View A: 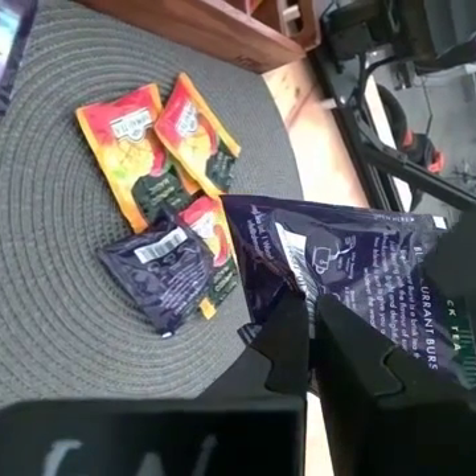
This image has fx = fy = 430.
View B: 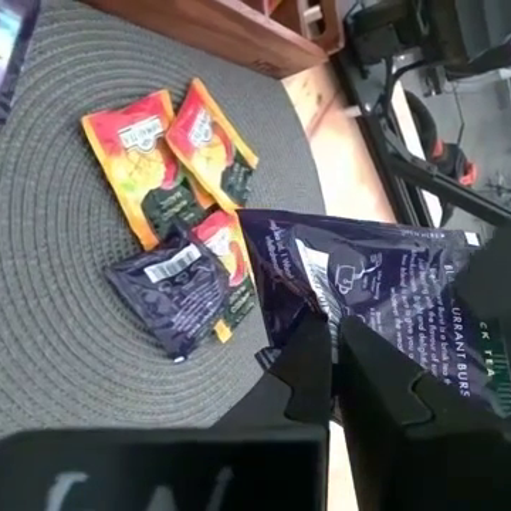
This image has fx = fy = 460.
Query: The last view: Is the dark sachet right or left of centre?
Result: Left.
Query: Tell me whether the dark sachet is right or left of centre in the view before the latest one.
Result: Left.
